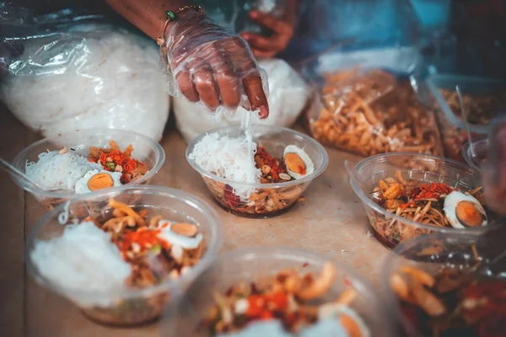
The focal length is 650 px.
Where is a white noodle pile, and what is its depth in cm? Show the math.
Position in the image: (82, 262)
Edge pixels: (35, 245), (126, 278)
Apparent size = √((126 − 35)² + (278 − 245)²) = 97 px
Actual size ≈ 7.4 cm
Depth = focal length × actual size / apparent size = 650 × 7.4 / 97 = 49.6 cm
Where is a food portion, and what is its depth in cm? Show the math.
Position in the image: (120, 261)
Edge pixels: (39, 271), (202, 249)
Apparent size = √((202 − 39)² + (271 − 249)²) = 164 px
Actual size ≈ 13.0 cm
Depth = focal length × actual size / apparent size = 650 × 13.0 / 164 = 51.5 cm
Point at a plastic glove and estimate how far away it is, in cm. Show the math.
Position in the image: (212, 65)
Edge pixels: (168, 27), (268, 113)
Apparent size = √((268 − 168)² + (113 − 27)²) = 132 px
Actual size ≈ 12.6 cm
Depth = focal length × actual size / apparent size = 650 × 12.6 / 132 = 62.0 cm
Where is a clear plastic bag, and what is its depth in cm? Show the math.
Position in the image: (369, 103)
Edge pixels: (304, 72), (438, 133)
Apparent size = √((438 − 304)² + (133 − 72)²) = 147 px
Actual size ≈ 17.9 cm
Depth = focal length × actual size / apparent size = 650 × 17.9 / 147 = 79.1 cm
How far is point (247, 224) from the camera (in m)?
0.631
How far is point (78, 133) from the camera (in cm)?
68.3
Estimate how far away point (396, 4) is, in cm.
86.2
